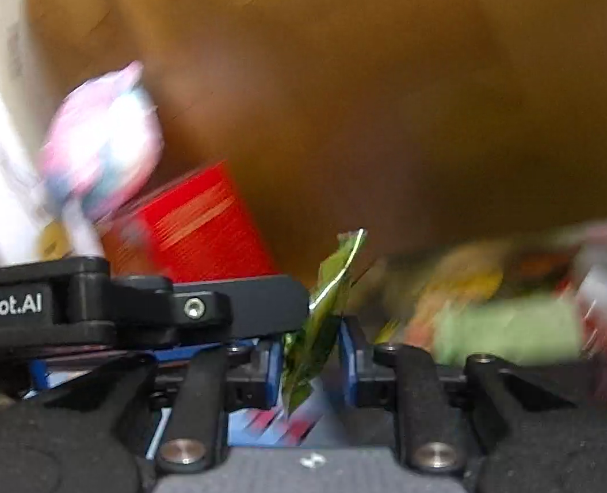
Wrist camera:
Say the depth of the point at <449, 62>. Use mm. Digits only.
258
Say the depth of the point at <597, 12>. Use mm. Digits only.
183
Say the depth of the point at <293, 172>. Use mm. Digits only.
388
Say the depth of the point at <320, 419>. Use mm. Digits only.
309
